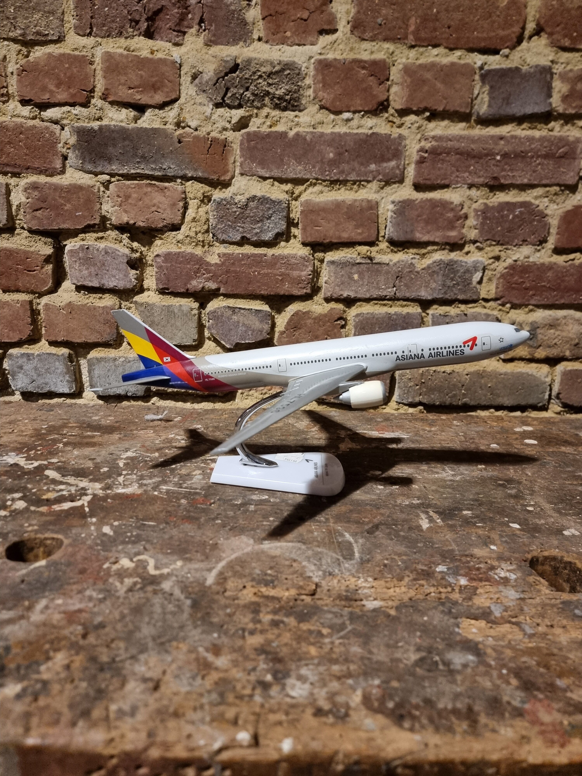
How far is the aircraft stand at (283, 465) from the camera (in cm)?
44.6
